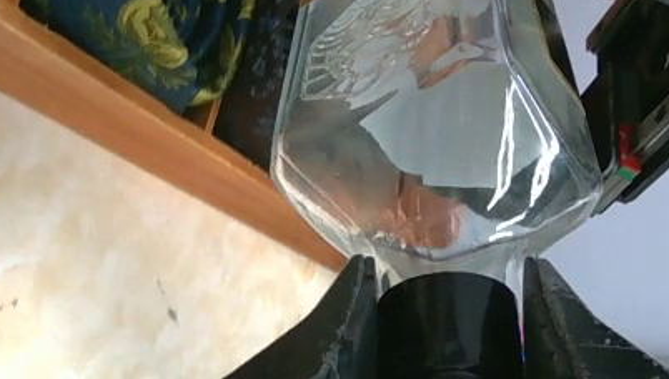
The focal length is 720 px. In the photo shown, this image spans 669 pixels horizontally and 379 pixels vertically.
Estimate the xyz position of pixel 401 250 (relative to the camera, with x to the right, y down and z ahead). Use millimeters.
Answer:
(13, 11, 132)

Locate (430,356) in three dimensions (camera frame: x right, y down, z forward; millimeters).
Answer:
(15, 26, 111)

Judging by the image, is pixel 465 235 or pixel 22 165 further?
pixel 22 165

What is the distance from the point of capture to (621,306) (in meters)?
0.664

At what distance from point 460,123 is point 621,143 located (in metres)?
0.111

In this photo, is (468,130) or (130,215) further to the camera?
(130,215)

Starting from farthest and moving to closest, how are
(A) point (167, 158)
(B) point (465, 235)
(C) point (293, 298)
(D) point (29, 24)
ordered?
(C) point (293, 298), (A) point (167, 158), (D) point (29, 24), (B) point (465, 235)

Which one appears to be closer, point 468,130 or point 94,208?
point 468,130

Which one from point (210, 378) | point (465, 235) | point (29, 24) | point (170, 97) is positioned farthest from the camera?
point (210, 378)

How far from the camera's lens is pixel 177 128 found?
0.270m

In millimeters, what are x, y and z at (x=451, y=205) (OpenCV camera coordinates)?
(22, 3, 130)

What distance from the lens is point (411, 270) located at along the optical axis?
131mm

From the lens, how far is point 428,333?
4.48 inches

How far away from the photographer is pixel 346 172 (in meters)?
0.141

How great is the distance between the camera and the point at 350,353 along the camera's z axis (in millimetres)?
94

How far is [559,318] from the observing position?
0.331ft

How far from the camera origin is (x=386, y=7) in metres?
0.160

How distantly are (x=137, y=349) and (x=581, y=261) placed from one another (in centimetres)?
46.2

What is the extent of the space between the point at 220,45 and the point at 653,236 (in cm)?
47.2

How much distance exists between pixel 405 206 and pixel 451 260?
0.013 metres

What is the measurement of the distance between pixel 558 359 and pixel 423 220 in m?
0.048

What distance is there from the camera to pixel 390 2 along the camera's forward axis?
0.528 feet

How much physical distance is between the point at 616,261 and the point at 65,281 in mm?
504
